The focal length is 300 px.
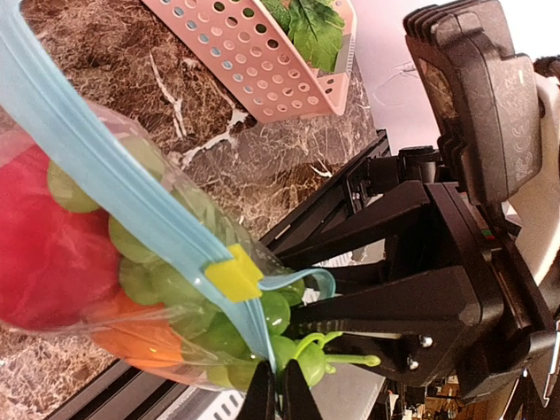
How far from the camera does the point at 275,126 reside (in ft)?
1.020

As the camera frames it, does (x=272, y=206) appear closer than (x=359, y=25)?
Yes

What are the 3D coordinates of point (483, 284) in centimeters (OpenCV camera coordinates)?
(6.5, 2.4, 8.0)

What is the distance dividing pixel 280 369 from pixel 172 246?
0.163ft

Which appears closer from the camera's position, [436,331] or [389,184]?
[436,331]

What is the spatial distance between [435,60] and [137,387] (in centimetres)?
23.0

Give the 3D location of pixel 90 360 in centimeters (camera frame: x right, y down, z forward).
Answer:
(-11.4, 9.1, 14.3)

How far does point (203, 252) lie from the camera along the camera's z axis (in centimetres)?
7.3

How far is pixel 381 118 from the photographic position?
66.1 cm

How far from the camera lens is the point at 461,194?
0.117m

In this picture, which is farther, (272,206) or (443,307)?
(272,206)

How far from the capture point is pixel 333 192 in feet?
1.357

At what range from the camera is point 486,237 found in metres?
0.096

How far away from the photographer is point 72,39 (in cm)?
14.0

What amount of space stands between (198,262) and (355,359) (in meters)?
0.078

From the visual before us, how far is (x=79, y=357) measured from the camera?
0.138 m

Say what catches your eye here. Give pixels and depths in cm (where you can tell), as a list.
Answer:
- zipper [103, 170]: 5.6 cm
- red fruit [41, 245]
- orange fruit [138, 338]: 9.5 cm

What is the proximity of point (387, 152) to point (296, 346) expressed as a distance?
2.079 ft
